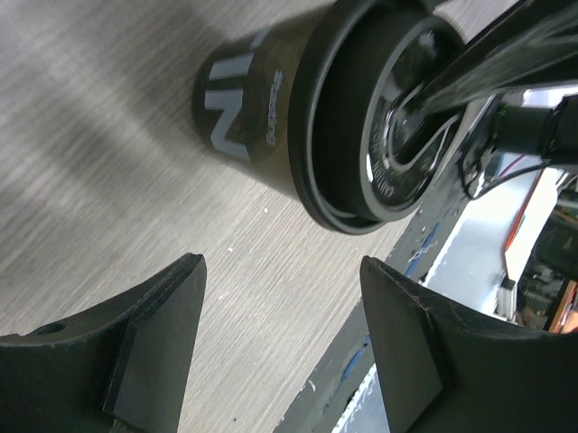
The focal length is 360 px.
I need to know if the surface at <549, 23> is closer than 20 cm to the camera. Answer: Yes.
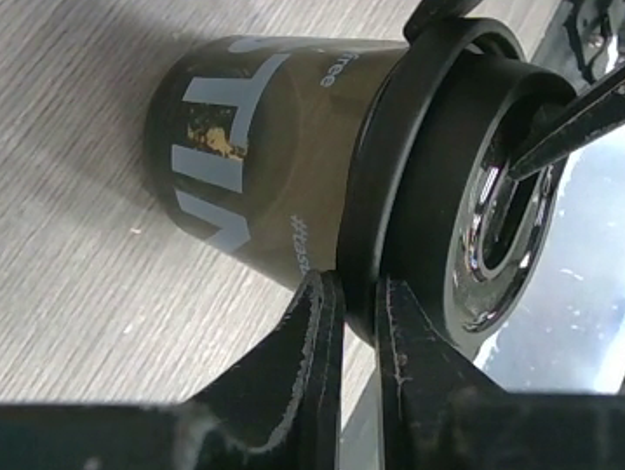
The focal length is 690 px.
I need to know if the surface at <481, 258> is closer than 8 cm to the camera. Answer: No.
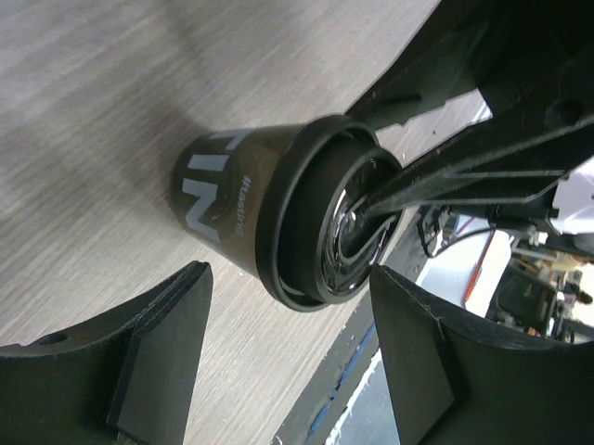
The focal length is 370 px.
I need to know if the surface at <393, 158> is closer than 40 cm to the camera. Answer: Yes.
